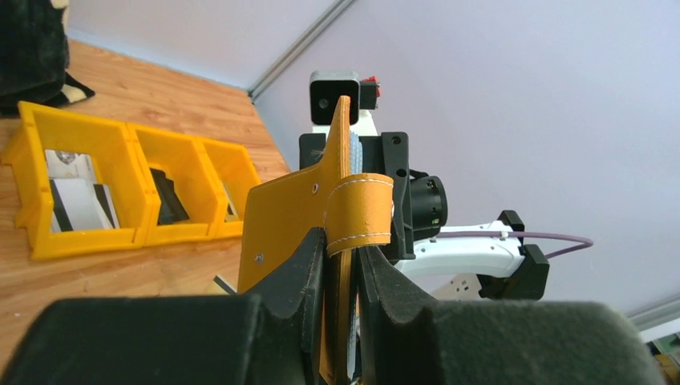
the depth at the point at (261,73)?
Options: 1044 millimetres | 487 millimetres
1044 millimetres
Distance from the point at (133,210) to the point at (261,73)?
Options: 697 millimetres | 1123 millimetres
697 millimetres
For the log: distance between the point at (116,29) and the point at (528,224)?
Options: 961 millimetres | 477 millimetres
961 millimetres
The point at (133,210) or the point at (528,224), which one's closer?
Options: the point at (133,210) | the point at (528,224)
the point at (133,210)
